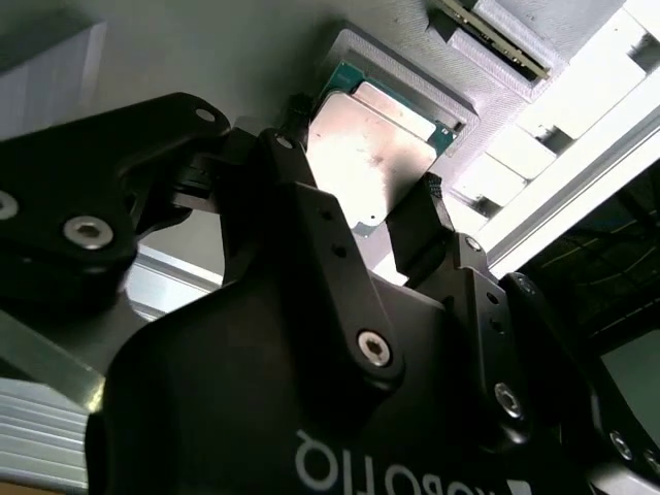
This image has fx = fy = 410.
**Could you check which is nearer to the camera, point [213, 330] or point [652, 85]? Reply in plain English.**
Of point [213, 330] and point [652, 85], nearest the camera position is point [213, 330].

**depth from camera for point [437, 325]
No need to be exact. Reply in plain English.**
As far as I can tell, point [437, 325] is 97 mm from the camera.

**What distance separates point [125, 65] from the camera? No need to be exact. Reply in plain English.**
Point [125, 65] lies at roughly 146 mm from the camera.

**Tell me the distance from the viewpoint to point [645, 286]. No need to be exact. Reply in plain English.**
Seen from the camera, point [645, 286] lies at a depth of 1397 mm.

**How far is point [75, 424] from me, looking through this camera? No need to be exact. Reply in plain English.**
The distance between the camera and point [75, 424] comes out to 339 mm.

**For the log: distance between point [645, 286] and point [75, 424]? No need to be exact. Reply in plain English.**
The segment joining point [645, 286] and point [75, 424] has a length of 1684 mm.

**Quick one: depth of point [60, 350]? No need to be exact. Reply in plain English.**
In camera coordinates, point [60, 350] has a depth of 61 mm.

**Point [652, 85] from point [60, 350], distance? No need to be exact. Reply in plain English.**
A string stretched from point [652, 85] to point [60, 350] would measure 204 mm.

